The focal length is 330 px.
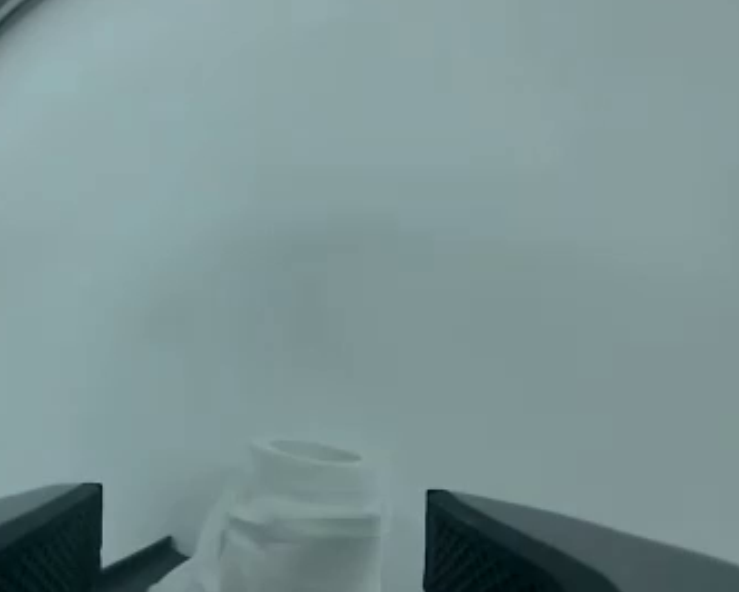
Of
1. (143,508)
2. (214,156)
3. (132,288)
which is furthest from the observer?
(214,156)

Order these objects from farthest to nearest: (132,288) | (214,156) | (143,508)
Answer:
1. (214,156)
2. (132,288)
3. (143,508)

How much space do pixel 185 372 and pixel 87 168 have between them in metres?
0.277

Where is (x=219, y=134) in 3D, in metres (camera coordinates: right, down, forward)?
(-0.117, -0.141, 0.253)

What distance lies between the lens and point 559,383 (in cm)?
17.4

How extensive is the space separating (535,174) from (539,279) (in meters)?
0.070

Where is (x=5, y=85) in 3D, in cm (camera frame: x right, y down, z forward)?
(-85.2, -60.2, 46.7)

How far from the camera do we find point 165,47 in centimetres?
32.4

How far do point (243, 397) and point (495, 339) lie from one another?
14.4 cm

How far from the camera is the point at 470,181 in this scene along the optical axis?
8.50 inches

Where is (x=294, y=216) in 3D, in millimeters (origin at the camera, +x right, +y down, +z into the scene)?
(-47, -53, 218)

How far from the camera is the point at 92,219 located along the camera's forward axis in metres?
0.243

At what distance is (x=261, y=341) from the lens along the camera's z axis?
0.628 feet

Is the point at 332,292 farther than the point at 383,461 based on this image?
Yes

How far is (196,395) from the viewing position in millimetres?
182

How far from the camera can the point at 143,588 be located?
10.8 centimetres

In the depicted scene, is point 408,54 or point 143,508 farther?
point 408,54

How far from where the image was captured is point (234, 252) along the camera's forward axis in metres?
0.213

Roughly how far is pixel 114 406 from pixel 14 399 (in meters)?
0.149

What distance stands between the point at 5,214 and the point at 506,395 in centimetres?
57.8

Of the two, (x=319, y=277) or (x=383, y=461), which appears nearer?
(x=383, y=461)

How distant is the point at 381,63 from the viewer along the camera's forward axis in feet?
0.853

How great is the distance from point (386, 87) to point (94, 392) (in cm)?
32.4
